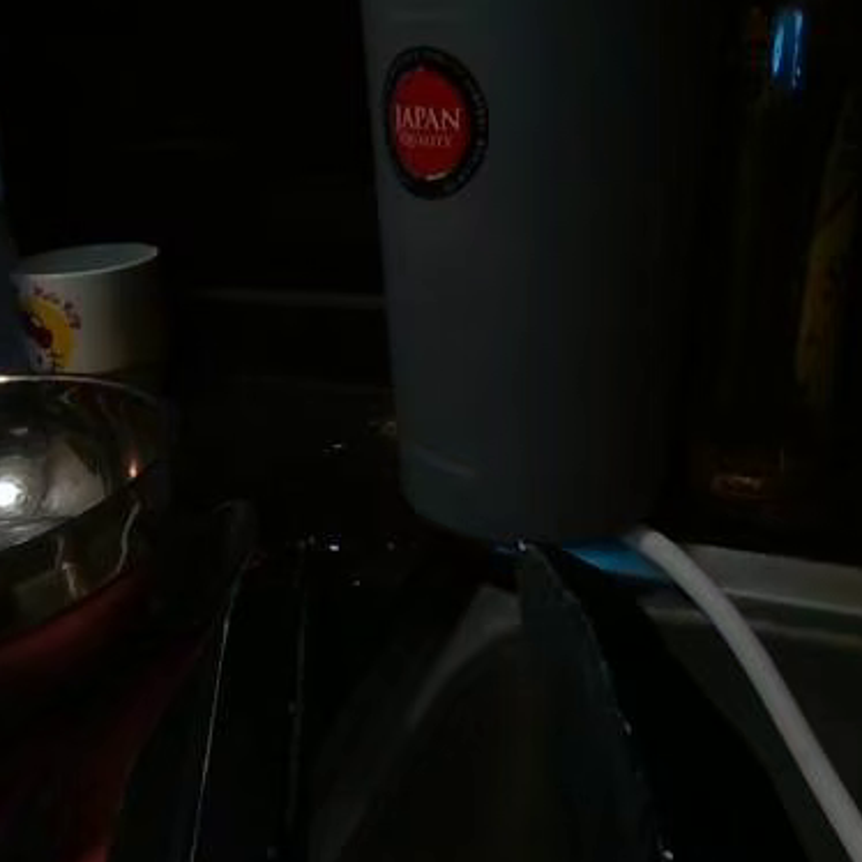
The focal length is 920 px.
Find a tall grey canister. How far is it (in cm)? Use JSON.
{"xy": [542, 19], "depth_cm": 27.6}
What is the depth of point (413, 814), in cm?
30.1
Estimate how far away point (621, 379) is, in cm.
32.9
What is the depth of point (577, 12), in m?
0.275
